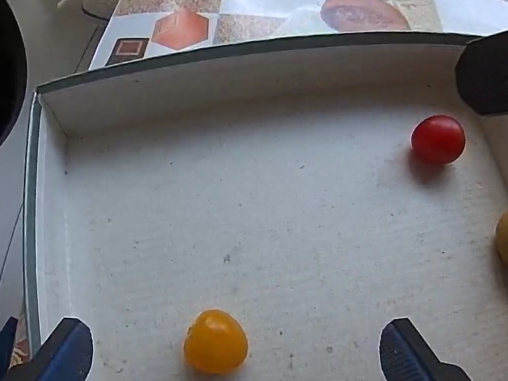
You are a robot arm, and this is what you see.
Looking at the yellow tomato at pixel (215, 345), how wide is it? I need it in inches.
0.8
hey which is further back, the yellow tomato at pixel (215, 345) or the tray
tray
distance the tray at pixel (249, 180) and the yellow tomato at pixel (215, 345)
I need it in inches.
2.7
